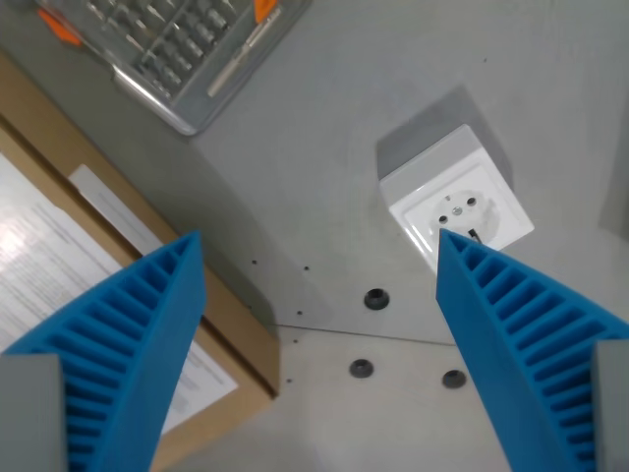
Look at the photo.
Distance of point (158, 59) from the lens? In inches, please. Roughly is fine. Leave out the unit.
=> 13
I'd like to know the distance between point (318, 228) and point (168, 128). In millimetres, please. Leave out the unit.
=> 114
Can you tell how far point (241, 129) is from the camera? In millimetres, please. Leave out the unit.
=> 364
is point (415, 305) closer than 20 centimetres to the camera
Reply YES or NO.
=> NO
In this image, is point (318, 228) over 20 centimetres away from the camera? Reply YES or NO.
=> YES
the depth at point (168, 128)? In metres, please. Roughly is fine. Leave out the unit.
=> 0.36
